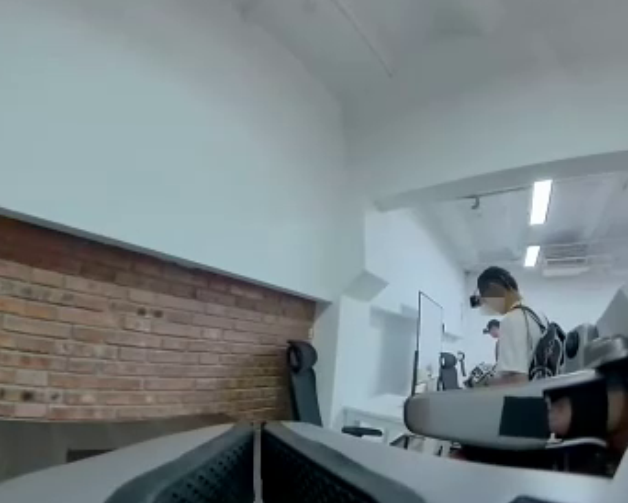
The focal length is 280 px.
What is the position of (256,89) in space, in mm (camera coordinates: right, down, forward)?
(-303, -961, 1513)

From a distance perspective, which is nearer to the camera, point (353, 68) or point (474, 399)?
point (474, 399)

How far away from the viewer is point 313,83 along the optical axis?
2092 millimetres

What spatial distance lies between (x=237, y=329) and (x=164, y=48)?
4.636 feet

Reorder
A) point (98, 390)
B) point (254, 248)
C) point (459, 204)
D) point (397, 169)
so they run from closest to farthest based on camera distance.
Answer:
point (98, 390) → point (254, 248) → point (397, 169) → point (459, 204)

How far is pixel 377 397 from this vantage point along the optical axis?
2.137m

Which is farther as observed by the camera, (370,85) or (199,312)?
(370,85)

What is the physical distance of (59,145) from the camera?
2.150 feet

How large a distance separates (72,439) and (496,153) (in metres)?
2.373

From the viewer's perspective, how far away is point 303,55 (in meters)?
1.999

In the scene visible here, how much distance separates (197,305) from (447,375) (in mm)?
2764

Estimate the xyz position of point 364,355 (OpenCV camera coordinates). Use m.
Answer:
(0.377, 0.729, 1.912)

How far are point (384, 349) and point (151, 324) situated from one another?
2.053 meters

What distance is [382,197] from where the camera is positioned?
192.5 centimetres

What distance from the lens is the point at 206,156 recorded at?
1.148 meters

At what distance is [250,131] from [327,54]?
1166mm

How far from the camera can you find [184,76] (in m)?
1.113

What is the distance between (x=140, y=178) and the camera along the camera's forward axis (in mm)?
885

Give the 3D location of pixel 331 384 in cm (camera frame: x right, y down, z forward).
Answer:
(12.7, 80.1, 158.0)

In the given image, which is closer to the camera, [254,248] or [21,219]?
[21,219]

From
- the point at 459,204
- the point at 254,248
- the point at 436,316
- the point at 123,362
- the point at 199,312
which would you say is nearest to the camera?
the point at 123,362

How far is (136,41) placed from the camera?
92.6cm

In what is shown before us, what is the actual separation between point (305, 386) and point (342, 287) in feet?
2.194
